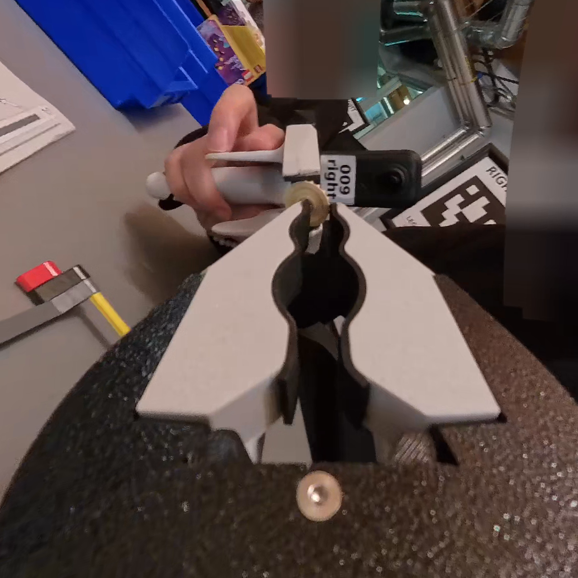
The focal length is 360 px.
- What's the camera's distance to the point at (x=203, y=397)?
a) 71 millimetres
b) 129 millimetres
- a
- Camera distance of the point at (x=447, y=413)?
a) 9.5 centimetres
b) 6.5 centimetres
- b
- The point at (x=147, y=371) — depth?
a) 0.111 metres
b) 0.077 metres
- b
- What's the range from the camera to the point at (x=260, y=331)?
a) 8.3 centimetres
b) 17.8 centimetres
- a
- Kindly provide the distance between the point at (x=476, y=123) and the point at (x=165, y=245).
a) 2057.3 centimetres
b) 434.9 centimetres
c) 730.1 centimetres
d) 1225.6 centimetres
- b
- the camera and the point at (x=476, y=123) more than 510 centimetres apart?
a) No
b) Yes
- a
